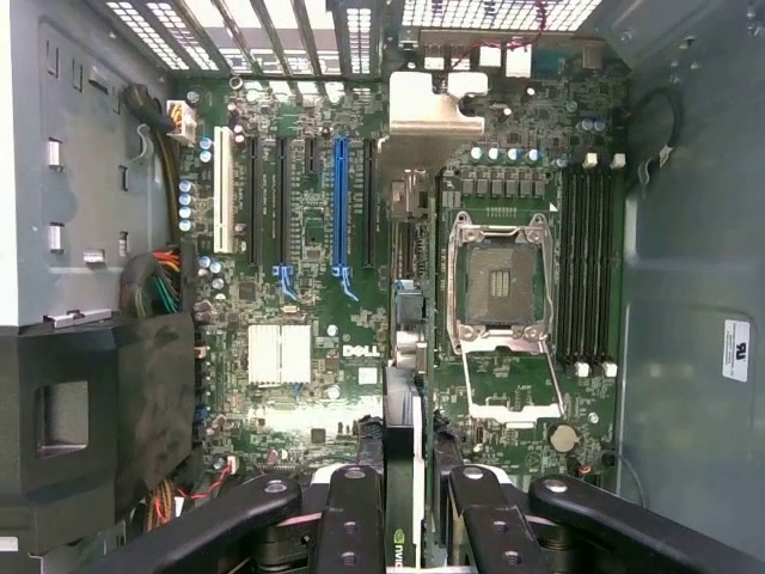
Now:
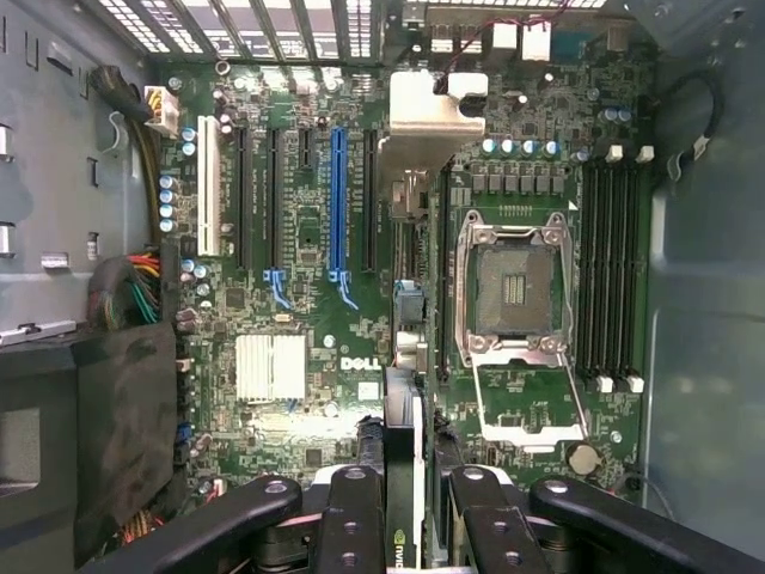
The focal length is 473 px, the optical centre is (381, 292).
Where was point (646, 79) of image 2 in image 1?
[619, 93]
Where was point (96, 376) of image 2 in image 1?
[131, 356]
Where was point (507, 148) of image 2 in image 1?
[493, 156]
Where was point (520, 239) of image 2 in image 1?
[505, 238]
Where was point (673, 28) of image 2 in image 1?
[637, 51]
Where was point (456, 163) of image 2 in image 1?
[447, 168]
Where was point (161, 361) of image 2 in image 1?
[183, 347]
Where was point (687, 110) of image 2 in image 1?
[654, 122]
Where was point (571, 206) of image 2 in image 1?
[552, 207]
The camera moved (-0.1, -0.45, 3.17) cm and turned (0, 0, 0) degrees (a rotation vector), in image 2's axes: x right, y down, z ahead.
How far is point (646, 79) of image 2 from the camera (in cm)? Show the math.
In image 1: (619, 93)
Lens distortion: small
Corrected for the turn = (619, 93) rotated by (0, 0, 0) degrees = (619, 93)
Parallax in x = 619 - 646 = -27 px
Pixels from centre = 619 - 381 = 238 px
Depth = (focal length * move right - pixels from centre * move ahead) / parallax = (473 * (-0.1) - 238 * 3.17) / (-27) = (-47.3 - 754.46) / (-27) = -801.76 / (-27) = 29.7 cm
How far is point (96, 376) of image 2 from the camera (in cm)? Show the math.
In image 1: (131, 356)
Lens distortion: small
Corrected for the turn = (131, 356) rotated by (0, 0, 0) degrees = (131, 356)
Parallax in x = 131 - 96 = 35 px
Pixels from centre = 131 - 381 = -250 px
Depth = (focal length * move right - pixels from centre * move ahead) / parallax = (473 * (-0.1) - (-250) * 3.17) / 35 = (-47.3 - (-792.5)) / 35 = 745.2 / 35 = 21.3 cm
